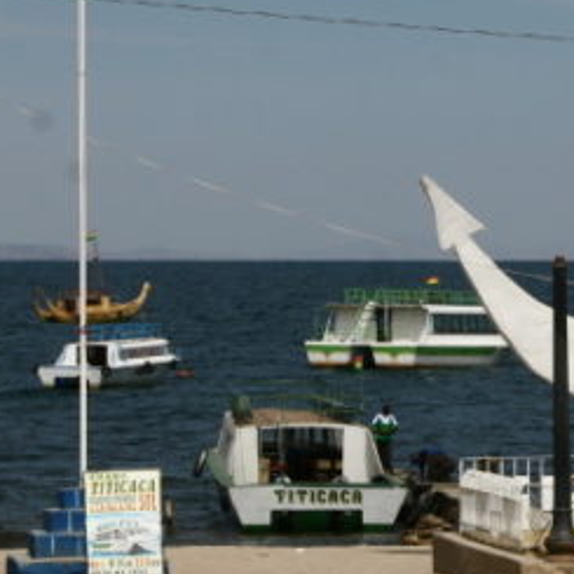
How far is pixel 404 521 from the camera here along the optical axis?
4363 cm

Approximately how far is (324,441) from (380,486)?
95.0 inches

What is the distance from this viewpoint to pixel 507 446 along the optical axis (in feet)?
235

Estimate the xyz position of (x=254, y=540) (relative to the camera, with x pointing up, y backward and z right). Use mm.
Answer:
(-4506, -43667, -577)

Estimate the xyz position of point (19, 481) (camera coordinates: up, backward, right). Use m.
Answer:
(-4.57, -57.97, -6.27)

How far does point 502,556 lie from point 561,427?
1.56 m

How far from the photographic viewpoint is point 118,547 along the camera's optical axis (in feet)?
79.5

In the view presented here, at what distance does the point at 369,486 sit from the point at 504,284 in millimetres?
17374

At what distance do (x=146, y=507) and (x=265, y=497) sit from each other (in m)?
19.1

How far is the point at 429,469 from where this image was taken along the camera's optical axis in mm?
49357

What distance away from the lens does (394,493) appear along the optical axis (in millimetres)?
43555

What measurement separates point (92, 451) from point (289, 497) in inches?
1010

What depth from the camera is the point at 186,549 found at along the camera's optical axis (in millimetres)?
31358

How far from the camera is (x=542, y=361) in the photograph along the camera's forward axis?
27.2 metres

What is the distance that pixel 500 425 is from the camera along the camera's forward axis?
7925 centimetres

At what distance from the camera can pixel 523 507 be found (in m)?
25.5

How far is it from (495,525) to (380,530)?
57.5ft

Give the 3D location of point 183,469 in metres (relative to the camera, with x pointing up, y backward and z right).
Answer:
(-4.60, -61.80, -2.59)
